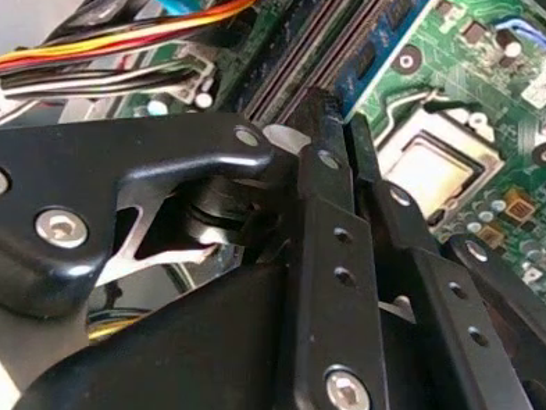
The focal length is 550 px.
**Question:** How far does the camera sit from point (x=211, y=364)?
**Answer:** 0.071m

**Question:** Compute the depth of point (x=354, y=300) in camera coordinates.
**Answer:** 0.083m

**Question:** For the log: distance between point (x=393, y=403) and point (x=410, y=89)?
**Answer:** 0.155m

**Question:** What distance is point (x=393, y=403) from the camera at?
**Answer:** 0.077m

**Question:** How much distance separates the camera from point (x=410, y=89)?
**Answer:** 0.209m

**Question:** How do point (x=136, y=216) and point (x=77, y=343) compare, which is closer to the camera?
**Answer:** point (x=77, y=343)

